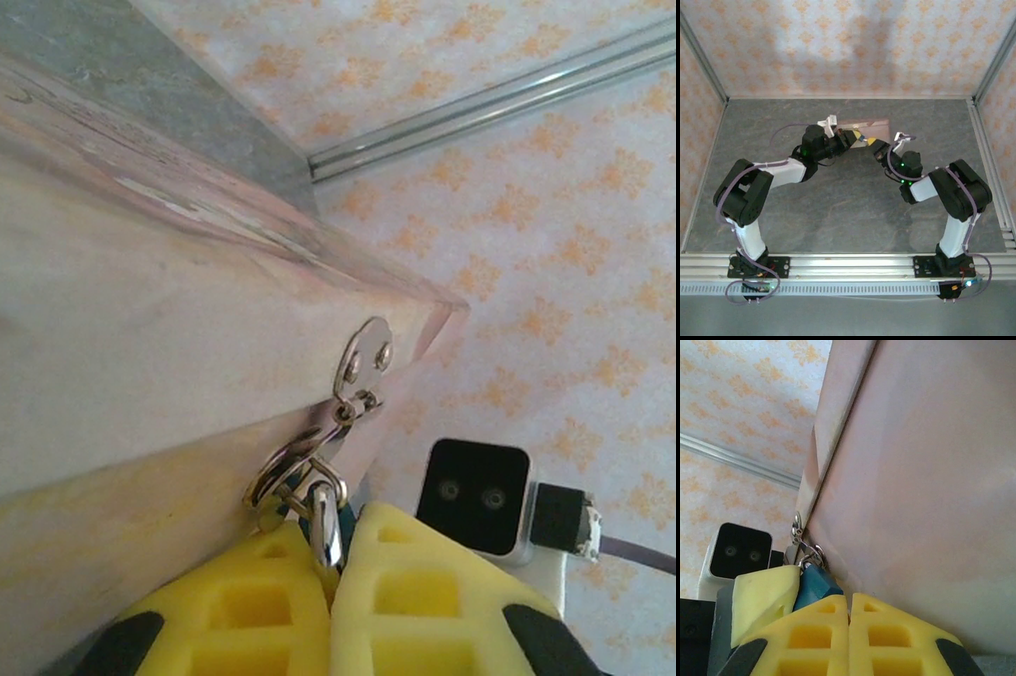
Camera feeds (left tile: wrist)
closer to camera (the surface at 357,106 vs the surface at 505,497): The surface at 505,497.
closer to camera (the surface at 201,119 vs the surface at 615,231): The surface at 201,119.
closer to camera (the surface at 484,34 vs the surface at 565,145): The surface at 484,34.
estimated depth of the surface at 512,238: 0.668 metres.
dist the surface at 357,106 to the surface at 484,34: 0.158 metres.
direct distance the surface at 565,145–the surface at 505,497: 0.566 metres.
